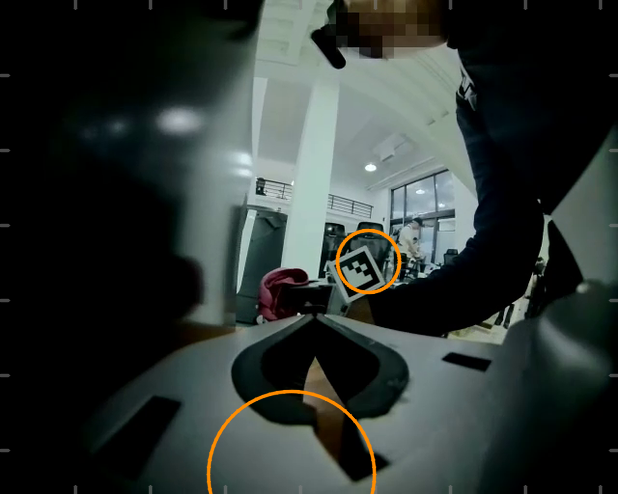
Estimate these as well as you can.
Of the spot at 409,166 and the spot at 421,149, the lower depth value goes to the spot at 421,149.
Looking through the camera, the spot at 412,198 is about 537cm away.
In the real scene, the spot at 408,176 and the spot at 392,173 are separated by 74cm, point to point.
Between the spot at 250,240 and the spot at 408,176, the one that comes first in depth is the spot at 250,240.
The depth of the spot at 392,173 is 564cm.
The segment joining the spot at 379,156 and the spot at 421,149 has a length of 161cm.
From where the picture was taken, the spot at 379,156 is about 498cm away.
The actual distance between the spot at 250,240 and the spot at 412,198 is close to 664cm.
